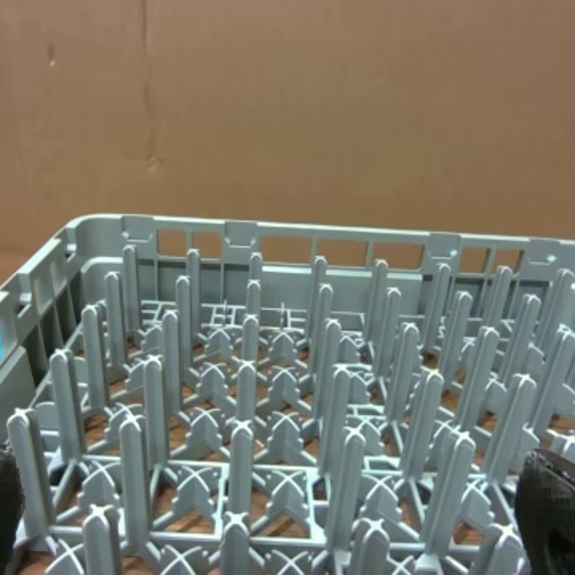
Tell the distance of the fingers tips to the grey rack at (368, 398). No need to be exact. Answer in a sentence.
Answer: The gap from the gripper tips to the grey rack at (368, 398) is around 32 centimeters.
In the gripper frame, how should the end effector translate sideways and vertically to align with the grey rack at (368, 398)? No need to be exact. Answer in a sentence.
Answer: It's 8 centimeters to the right and 17 centimeters down in the gripper's frame.
